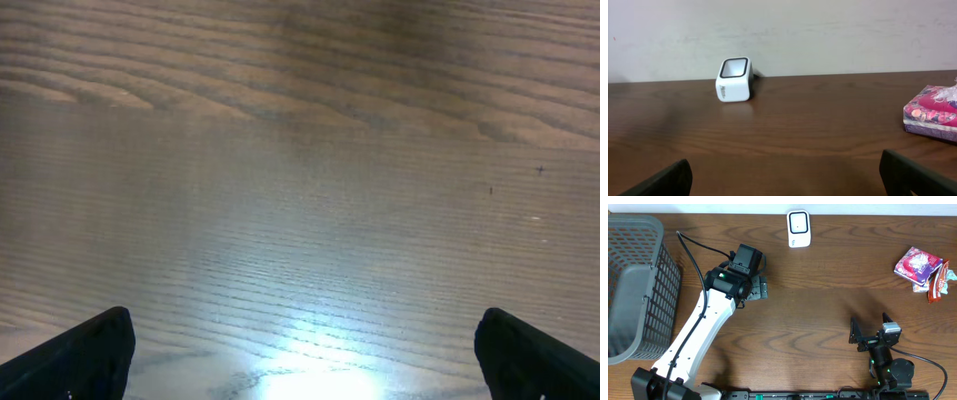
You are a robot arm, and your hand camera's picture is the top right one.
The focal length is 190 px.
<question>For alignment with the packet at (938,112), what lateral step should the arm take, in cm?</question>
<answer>My estimate is 24.7 centimeters right.</answer>
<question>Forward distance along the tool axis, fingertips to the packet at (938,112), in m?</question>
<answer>Estimated 0.189 meters.</answer>
